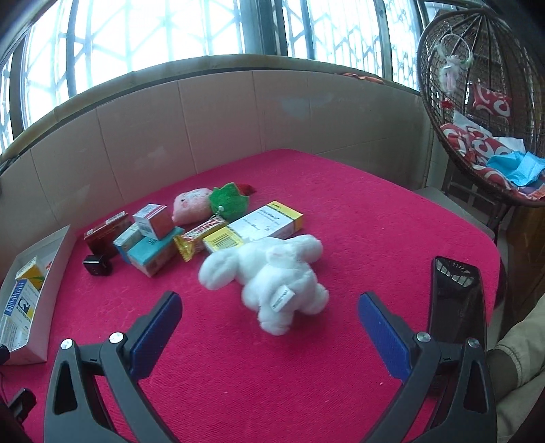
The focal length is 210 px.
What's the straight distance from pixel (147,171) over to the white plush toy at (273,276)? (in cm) Around 41.8 cm
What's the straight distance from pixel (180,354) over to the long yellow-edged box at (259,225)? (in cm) Around 16.8 cm
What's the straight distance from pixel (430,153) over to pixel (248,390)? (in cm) Around 179.3 cm
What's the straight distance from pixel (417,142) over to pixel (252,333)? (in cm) Around 172.9 cm
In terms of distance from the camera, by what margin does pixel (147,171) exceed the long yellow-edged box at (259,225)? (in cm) Around 15.7 cm
